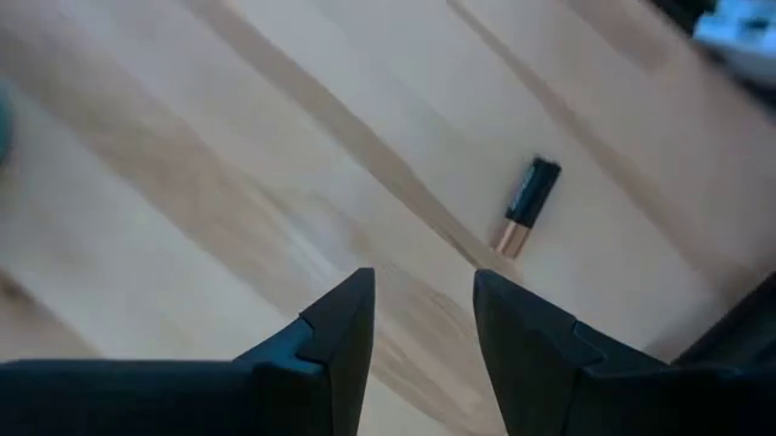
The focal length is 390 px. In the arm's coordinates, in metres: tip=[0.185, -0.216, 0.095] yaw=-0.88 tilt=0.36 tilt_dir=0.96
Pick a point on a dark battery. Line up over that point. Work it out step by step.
Dark battery: pixel (529, 207)
Spot straight below the gripper: (429, 260)
Gap right in the image ~ 0.047 m
Gap up in the image ~ 0.027 m
Image right, in the arm's axes = (cos(yaw), sin(yaw)) = (cos(-0.88), sin(-0.88)) = (0.637, -0.771)
Image up, in the arm's axes = (-sin(yaw), cos(yaw)) = (0.771, 0.637)
Move = gap right * image right + gap up * image up = 0.047 * (0.637, -0.771) + 0.027 * (0.771, 0.637) = (0.051, -0.019) m
Target = tip + move = (0.185, -0.216) + (0.051, -0.019) = (0.236, -0.235) m
Distance to move = sqrt(0.051**2 + (-0.019)**2) = 0.054 m
Lined up before the move (within 0.02 m)? 0.054 >= 0.02, so no
